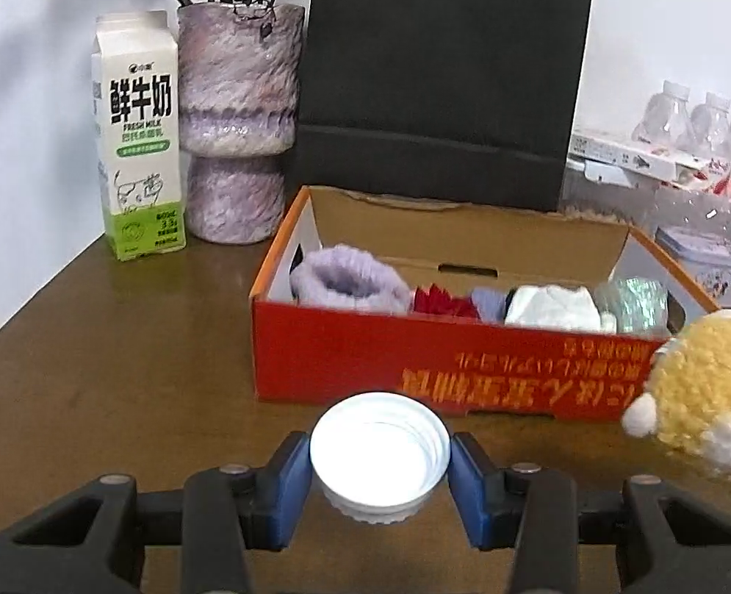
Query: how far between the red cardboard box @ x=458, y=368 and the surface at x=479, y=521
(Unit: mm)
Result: 208
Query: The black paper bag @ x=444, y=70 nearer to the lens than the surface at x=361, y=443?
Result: No
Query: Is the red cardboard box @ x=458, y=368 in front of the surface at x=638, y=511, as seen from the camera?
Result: No
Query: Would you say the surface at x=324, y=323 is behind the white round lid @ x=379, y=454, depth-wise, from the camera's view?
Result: Yes
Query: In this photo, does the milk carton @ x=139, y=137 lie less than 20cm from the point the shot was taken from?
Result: No
